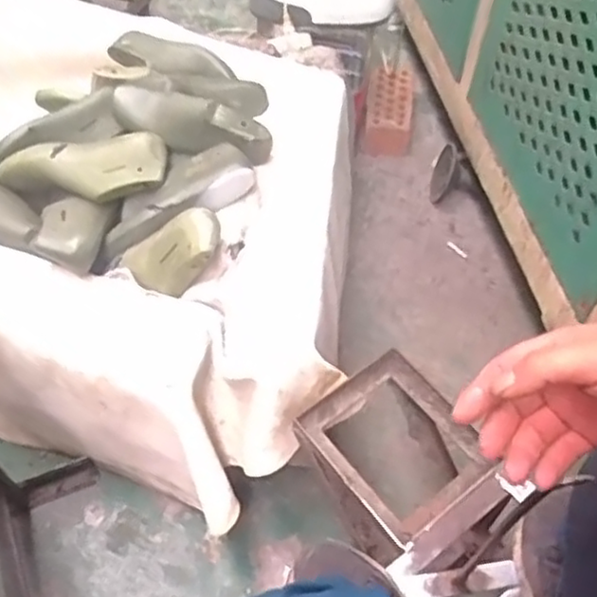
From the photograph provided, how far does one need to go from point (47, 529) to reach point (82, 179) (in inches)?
22.29

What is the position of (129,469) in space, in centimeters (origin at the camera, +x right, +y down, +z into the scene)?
(-27.7, 28.0, 112.0)

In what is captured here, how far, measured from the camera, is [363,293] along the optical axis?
4.474 feet

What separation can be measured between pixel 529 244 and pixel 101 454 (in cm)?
82.6

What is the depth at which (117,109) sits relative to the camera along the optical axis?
107.5cm

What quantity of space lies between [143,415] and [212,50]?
0.711 m

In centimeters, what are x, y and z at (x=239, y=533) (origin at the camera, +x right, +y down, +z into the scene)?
(-9.3, 36.8, 107.4)

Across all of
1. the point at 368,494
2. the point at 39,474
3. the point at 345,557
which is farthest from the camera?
the point at 39,474

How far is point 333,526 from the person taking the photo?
3.846 ft

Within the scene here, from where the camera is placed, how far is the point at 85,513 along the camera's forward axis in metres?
1.134

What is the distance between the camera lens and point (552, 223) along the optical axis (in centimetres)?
113.2

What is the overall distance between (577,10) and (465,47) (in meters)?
0.453

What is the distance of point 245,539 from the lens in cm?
107.7

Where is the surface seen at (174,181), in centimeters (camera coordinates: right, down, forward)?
(-18.4, -17.4, 101.6)

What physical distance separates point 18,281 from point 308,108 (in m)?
0.579

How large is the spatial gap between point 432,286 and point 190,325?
63.2cm

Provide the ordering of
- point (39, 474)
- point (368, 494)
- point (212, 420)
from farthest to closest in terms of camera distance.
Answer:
point (39, 474) → point (212, 420) → point (368, 494)

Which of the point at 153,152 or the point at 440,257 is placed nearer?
the point at 153,152

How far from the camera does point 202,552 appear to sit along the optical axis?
1097 millimetres

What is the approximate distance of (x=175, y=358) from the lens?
924 millimetres

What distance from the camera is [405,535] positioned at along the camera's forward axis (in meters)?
0.843

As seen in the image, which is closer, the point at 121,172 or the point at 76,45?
the point at 121,172

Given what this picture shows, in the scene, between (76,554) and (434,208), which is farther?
(434,208)
